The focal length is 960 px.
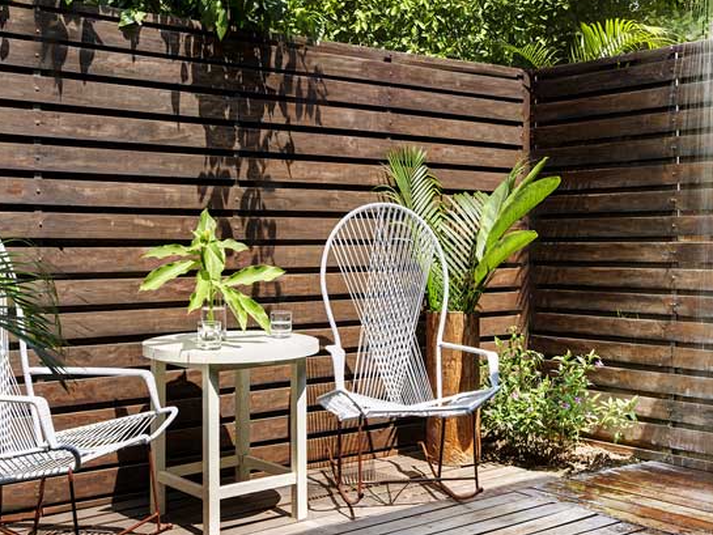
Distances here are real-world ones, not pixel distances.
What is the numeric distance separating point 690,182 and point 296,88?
2.05 metres

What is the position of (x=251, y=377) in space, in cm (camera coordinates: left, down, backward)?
(49, 52, -460)

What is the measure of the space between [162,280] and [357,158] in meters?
1.44

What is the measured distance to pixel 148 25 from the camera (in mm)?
4234

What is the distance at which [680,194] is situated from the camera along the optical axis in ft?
16.0

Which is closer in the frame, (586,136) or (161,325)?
(161,325)

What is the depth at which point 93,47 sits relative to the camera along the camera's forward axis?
4063 millimetres

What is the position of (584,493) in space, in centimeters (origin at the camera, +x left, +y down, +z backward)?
(-102, 101, -431)

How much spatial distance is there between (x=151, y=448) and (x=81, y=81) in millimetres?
1543

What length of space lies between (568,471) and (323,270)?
1560 mm

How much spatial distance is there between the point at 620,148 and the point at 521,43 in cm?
303

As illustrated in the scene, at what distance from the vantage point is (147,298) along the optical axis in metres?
4.24

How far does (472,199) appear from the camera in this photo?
513cm

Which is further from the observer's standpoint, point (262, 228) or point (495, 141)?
point (495, 141)

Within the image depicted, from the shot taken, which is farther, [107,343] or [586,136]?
[586,136]

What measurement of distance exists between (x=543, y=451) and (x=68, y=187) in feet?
8.66

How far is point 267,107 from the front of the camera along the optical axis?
15.1ft

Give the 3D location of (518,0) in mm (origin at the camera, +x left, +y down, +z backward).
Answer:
(-1360, -2237, -7937)

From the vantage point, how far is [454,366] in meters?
4.79

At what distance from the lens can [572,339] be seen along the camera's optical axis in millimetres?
5410

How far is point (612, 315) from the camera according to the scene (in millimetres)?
5210
